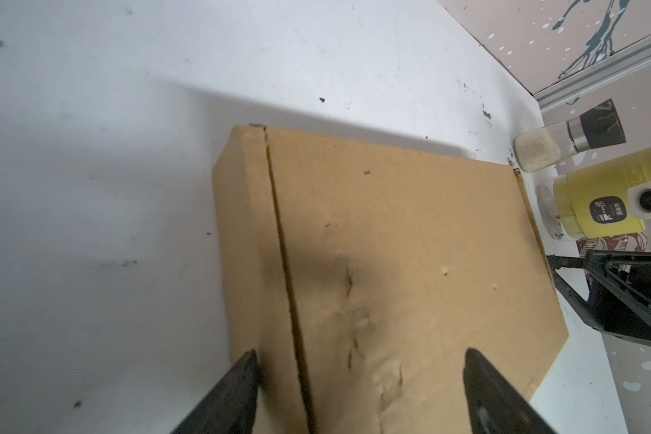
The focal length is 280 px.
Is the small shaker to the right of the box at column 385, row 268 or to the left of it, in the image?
Right
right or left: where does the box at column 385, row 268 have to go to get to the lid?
Right
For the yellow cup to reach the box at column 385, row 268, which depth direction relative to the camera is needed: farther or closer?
Closer
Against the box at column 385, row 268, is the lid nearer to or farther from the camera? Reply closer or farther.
Farther
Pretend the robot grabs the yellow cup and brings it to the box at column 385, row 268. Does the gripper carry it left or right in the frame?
Left
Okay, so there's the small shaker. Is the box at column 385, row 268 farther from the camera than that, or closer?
Closer
